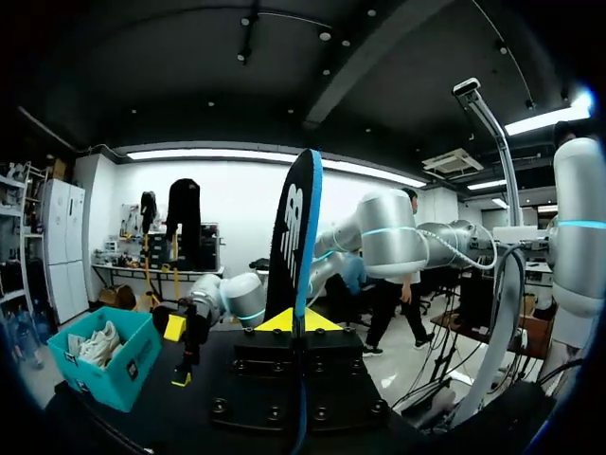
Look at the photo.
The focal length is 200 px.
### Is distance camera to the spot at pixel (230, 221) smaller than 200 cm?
nope

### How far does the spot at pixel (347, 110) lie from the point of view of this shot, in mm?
about 2794 mm

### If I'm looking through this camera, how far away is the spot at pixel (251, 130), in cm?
about 281.2 cm

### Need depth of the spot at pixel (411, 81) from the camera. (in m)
about 1.766 m

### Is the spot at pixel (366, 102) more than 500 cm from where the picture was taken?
nope

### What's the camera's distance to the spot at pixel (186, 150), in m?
about 2.489 m

